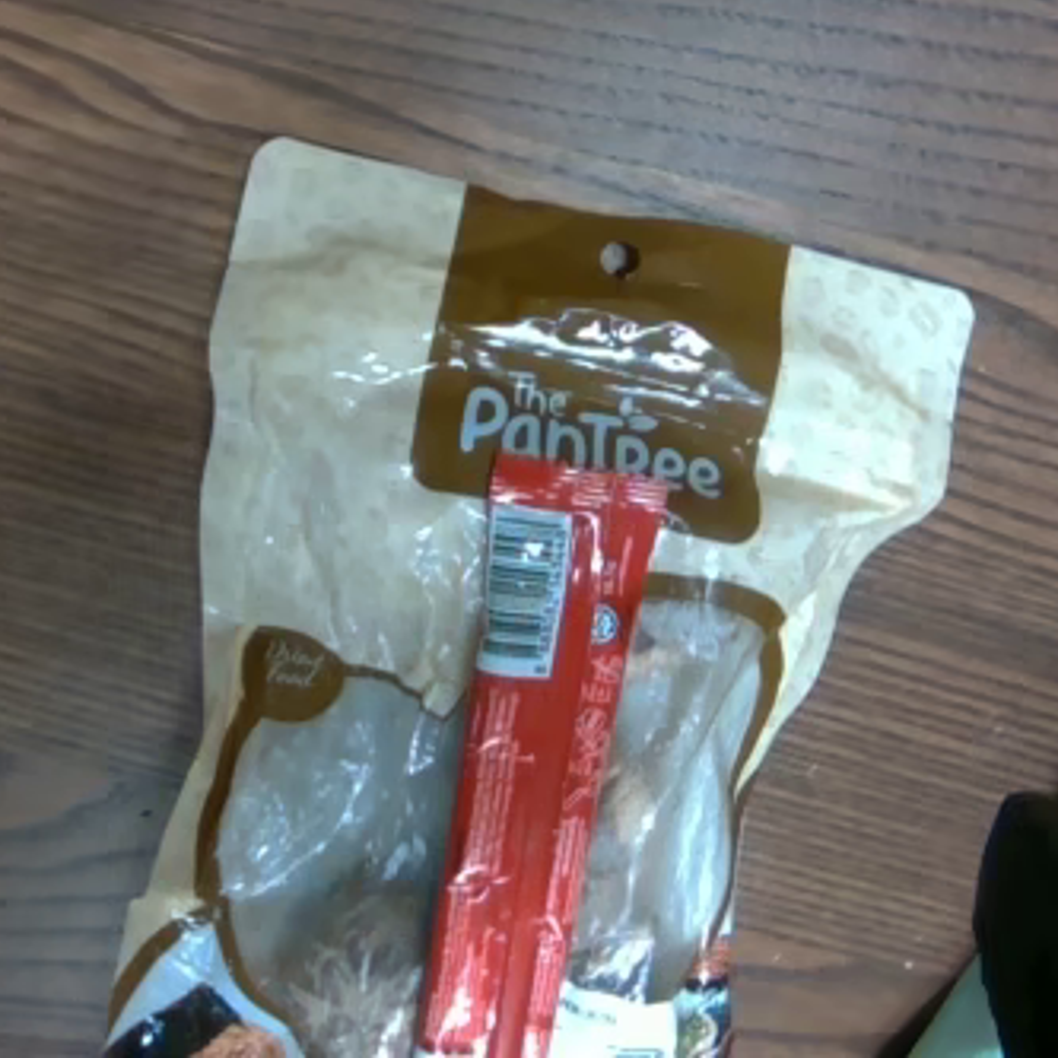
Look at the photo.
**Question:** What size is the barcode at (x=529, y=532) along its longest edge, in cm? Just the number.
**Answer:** 3.2

